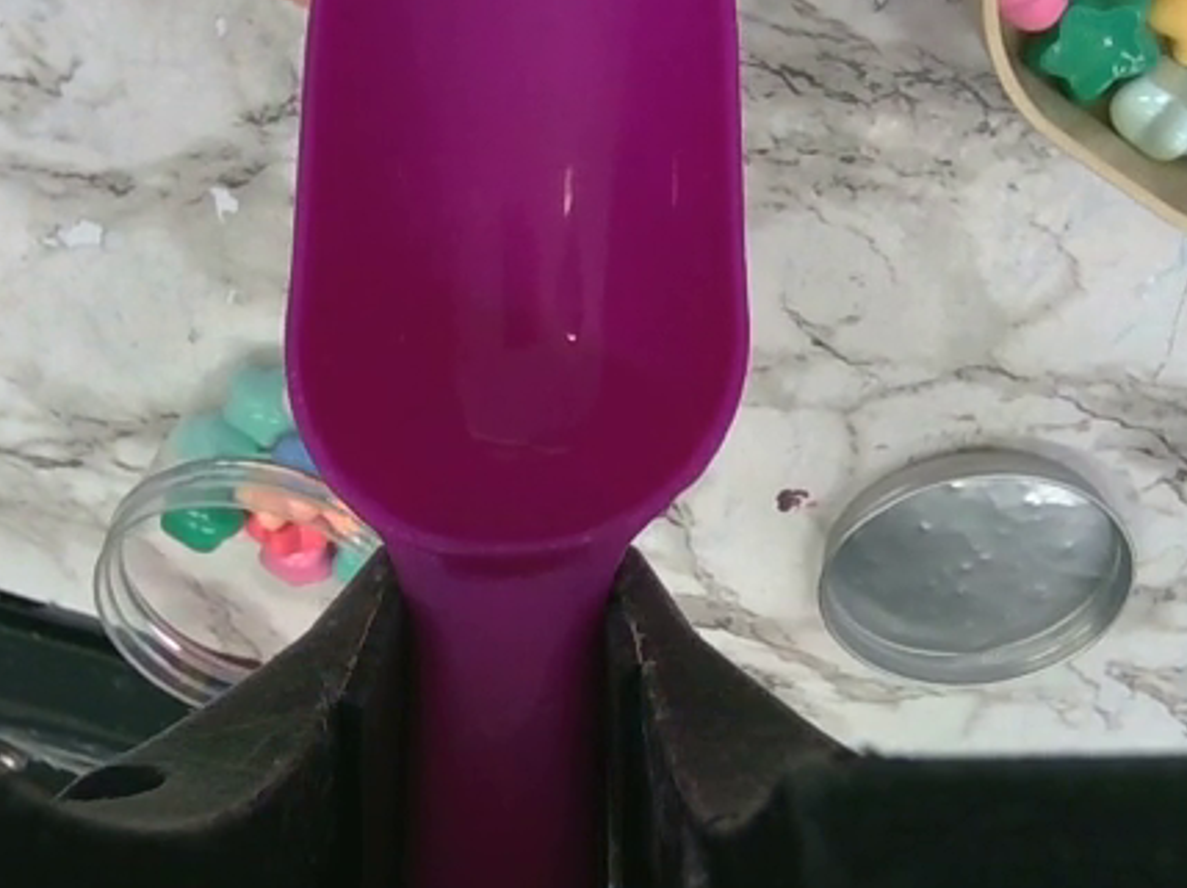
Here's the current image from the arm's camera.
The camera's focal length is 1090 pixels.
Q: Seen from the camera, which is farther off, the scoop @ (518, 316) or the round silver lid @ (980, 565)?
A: round silver lid
